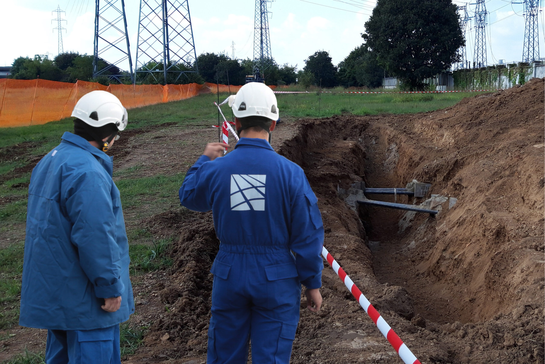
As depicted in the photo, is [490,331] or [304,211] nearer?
[304,211]

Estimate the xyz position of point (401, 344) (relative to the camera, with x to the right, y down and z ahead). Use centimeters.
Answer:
(87, 110, 289)

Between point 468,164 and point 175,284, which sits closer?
point 175,284

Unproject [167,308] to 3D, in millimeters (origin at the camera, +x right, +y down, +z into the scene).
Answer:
(-1089, 1311, 4430)

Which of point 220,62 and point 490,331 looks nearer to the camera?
point 490,331

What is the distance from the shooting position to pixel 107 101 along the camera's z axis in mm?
2592

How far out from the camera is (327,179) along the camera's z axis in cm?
1133

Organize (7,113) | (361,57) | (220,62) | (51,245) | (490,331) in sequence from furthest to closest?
(361,57) → (220,62) → (7,113) → (490,331) → (51,245)

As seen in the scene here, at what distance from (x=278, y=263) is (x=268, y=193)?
383mm

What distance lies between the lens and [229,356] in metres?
2.40

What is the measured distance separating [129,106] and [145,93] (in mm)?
2831

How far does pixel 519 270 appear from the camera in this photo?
521cm

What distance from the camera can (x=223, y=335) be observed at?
7.84 feet

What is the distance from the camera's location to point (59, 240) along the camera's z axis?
2256 mm

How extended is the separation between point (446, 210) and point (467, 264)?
2.27 meters

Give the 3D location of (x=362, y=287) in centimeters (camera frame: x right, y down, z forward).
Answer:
(115, 135, 545)

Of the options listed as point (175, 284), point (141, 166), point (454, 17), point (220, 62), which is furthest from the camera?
point (220, 62)

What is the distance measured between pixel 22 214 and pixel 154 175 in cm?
310

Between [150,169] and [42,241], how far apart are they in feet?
28.3

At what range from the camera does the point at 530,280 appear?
4.85 metres

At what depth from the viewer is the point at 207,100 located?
3075cm

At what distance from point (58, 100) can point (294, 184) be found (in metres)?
20.2

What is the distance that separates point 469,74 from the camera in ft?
113
